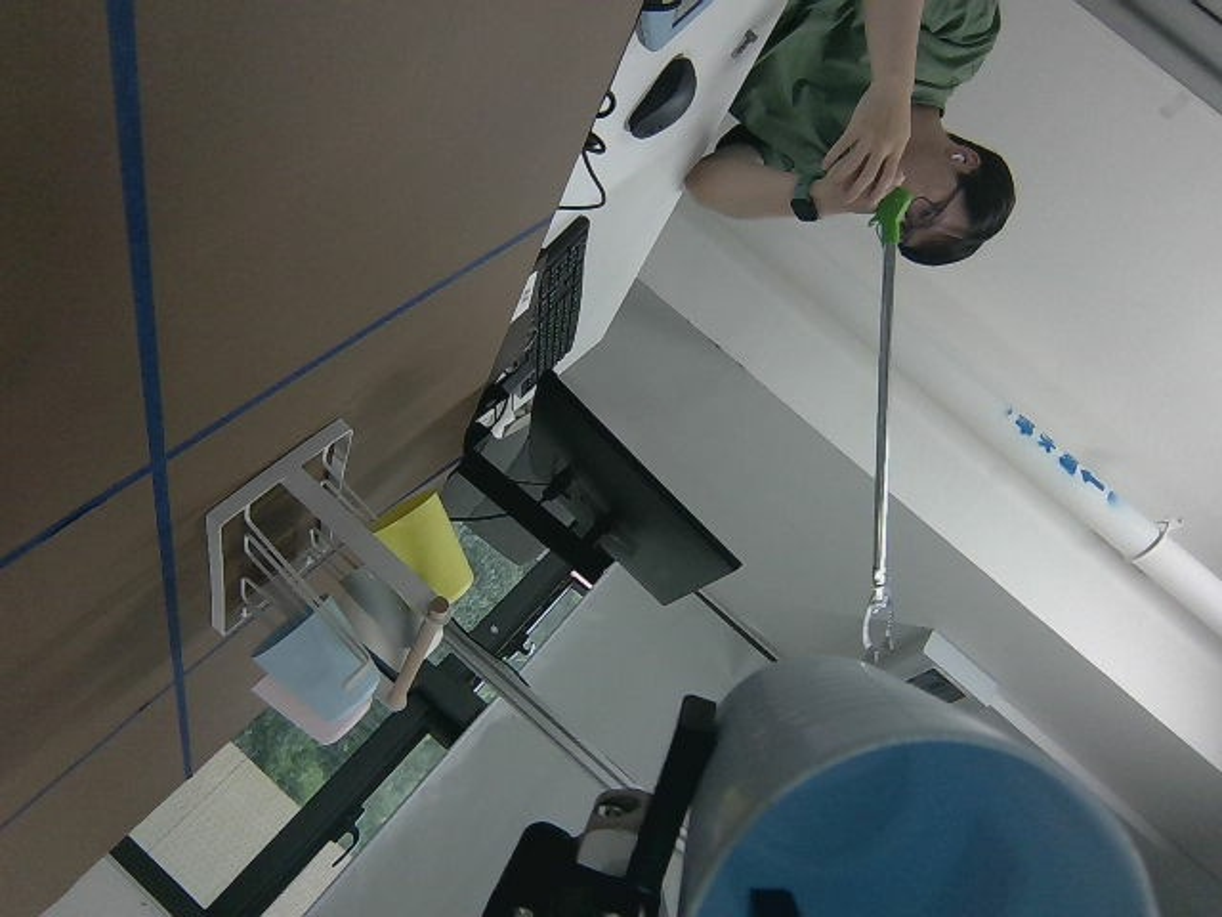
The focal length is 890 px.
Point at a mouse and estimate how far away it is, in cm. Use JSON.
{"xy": [673, 90], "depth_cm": 105.2}
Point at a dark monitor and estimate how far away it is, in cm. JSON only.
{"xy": [625, 514], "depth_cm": 115.0}
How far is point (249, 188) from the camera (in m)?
0.424
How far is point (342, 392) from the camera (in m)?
0.686
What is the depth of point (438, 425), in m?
0.946
